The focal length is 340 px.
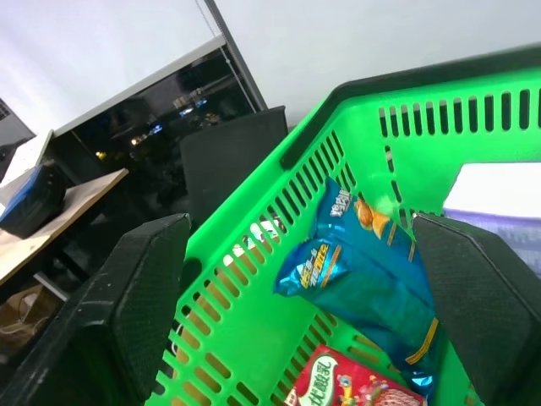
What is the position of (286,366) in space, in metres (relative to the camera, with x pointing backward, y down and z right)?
(-0.319, 0.156, 0.015)

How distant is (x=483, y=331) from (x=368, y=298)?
0.710 feet

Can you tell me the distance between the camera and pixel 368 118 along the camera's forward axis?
0.361 meters

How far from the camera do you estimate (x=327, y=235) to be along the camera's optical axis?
0.299 metres

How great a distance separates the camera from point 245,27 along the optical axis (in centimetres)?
85.2

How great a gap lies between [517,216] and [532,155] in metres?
0.065

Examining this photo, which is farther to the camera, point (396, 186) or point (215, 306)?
point (396, 186)

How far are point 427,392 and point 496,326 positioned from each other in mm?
250

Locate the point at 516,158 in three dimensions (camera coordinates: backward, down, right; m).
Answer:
(-0.282, -0.039, 0.211)

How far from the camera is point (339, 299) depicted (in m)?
0.280

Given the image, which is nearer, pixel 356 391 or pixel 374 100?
pixel 356 391

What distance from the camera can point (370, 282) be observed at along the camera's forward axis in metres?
0.278

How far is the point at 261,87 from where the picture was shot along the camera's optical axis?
3.059 ft

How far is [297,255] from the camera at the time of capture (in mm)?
295

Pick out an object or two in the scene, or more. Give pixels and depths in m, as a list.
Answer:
- blue snack bag (359, 274): 0.276 m
- red packet (351, 385): 0.281 m
- white-and-purple pack (499, 199): 0.264 m

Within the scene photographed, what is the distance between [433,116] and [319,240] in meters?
0.162

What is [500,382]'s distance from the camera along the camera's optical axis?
0.220 ft

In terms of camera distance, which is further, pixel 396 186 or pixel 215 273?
pixel 396 186
